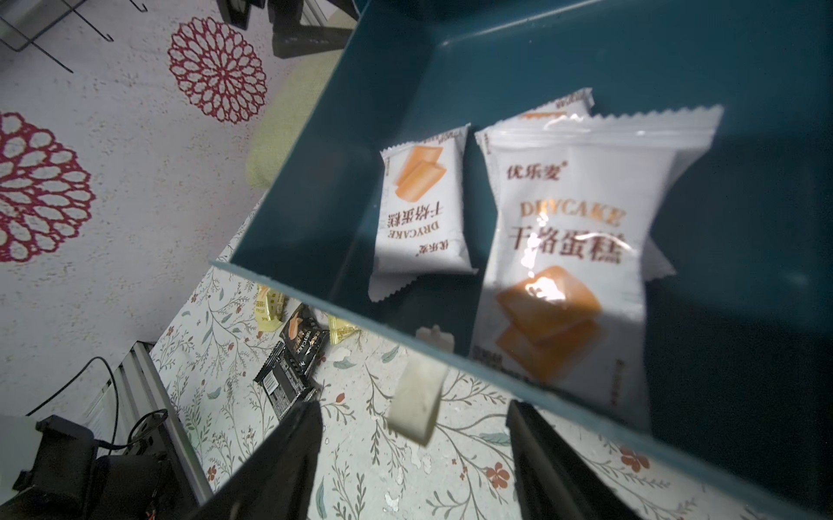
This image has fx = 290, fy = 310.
> If tape were laid horizontally from the left edge of the picture, which would it reach only using more tape, the white packet @ column 588, row 176 or the black packet @ column 287, row 387?
The white packet.
> If this photo were mirrored side-to-side, on which side of centre would the black packet @ column 287, row 387 be: right or left?
Right.
> Suppose both were swapped for identical balls at the same spots. Which ball would appear tinier, the black packet @ column 287, row 387 or the white packet @ column 588, row 176?
The black packet.
> Suppose a laser rangefinder on the camera measures both. Which reflection returns later, the black packet @ column 287, row 387 or the white packet @ column 588, row 176?
The black packet.
